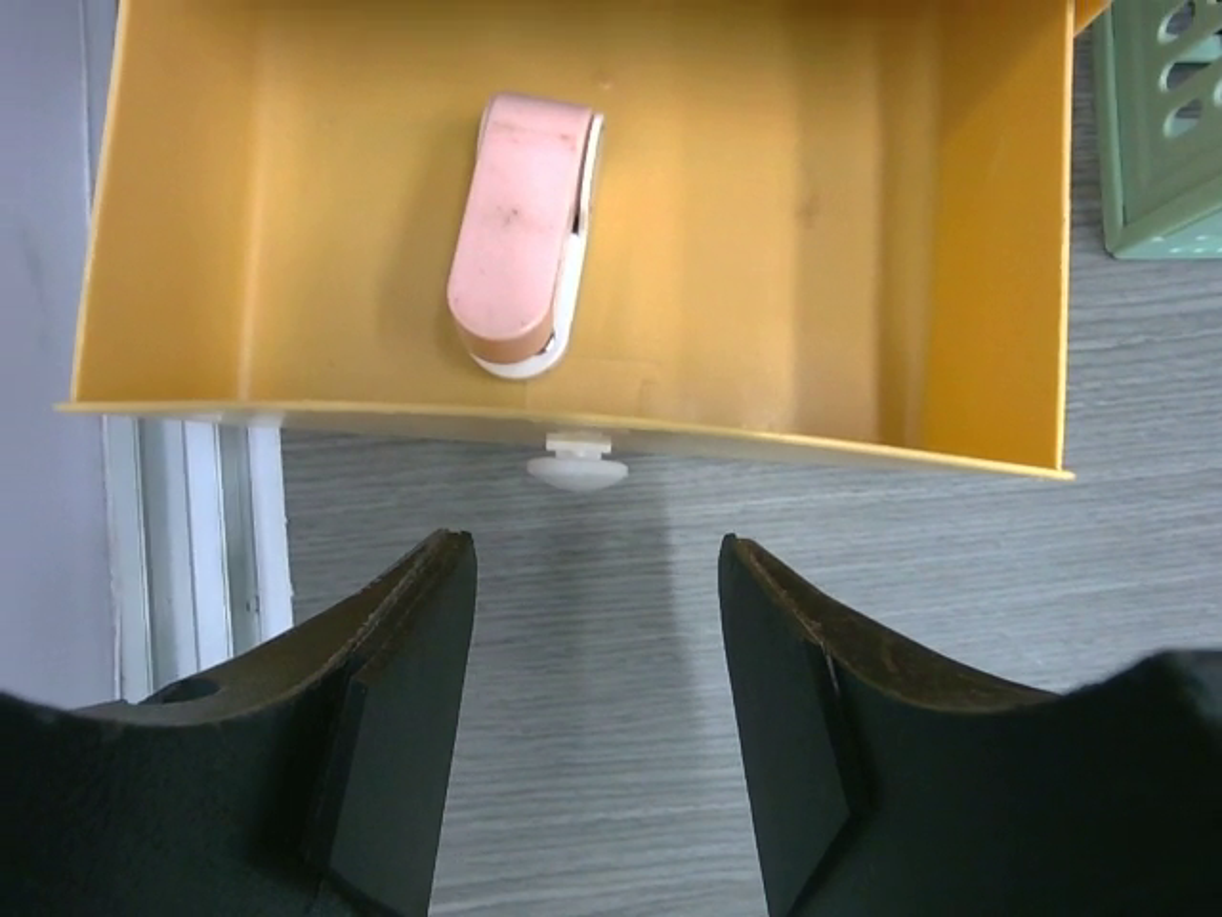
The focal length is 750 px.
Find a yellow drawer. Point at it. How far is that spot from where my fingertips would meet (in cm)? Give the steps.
Where the fingertips would meet: pixel (595, 554), depth ≈ 14.9 cm
Yellow drawer: pixel (858, 209), depth ≈ 20.4 cm
Forward = object depth − fingertip depth = 20.4 − 14.9 = 5.5 cm
Right of the fingertips ≈ 7.0 cm
Down from the fingertips ≈ -8.7 cm
Straight-line distance = √(forward² + right² + down²) = √(5.5² + 7.0² + (-8.7)²) = 12.4 cm
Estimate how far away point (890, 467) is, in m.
0.199
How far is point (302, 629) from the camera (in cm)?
9.5
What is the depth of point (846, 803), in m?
0.072
